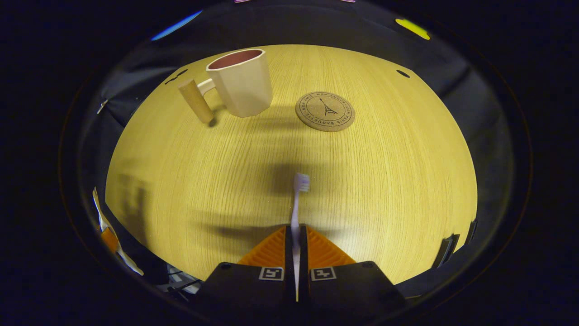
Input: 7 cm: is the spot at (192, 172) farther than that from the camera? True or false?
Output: true
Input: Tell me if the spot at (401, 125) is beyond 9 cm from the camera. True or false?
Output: true
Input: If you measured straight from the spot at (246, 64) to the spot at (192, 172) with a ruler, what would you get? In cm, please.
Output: About 16.9 cm, straight-line.
